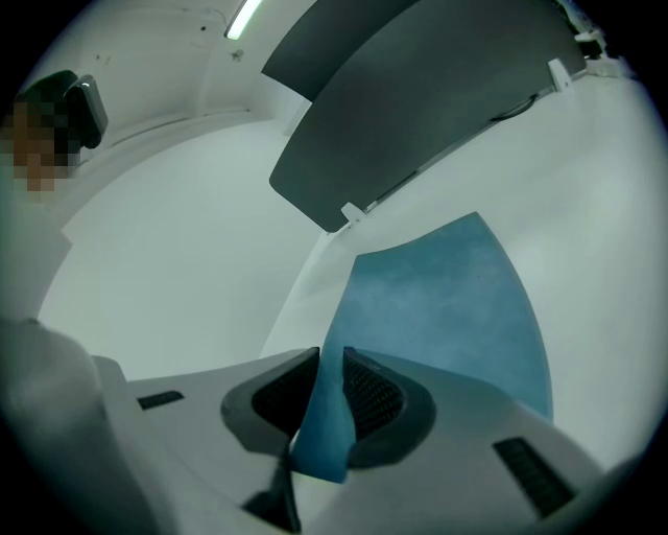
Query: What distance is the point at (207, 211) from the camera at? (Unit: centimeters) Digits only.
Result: 97
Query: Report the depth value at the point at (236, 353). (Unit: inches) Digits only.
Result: 30
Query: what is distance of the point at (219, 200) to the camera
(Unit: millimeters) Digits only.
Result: 1067
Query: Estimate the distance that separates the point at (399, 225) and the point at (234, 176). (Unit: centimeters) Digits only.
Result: 167
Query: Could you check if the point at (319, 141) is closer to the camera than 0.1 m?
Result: no
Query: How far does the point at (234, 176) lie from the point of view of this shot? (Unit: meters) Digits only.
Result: 1.24
